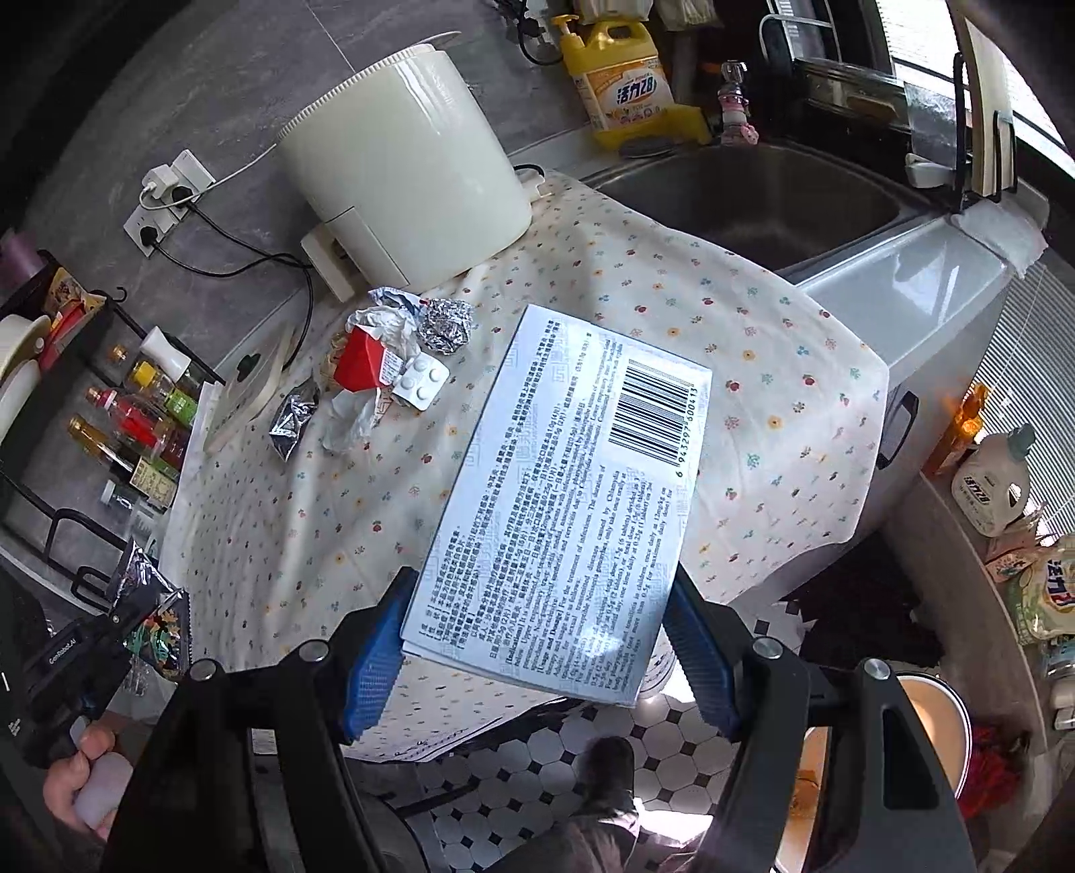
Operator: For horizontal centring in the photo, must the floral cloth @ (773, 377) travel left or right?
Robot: left
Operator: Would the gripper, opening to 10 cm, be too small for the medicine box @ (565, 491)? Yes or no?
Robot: no
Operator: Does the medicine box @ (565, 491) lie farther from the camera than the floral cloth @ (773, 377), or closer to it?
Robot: closer
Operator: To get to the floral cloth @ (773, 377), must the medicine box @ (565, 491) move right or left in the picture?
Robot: right
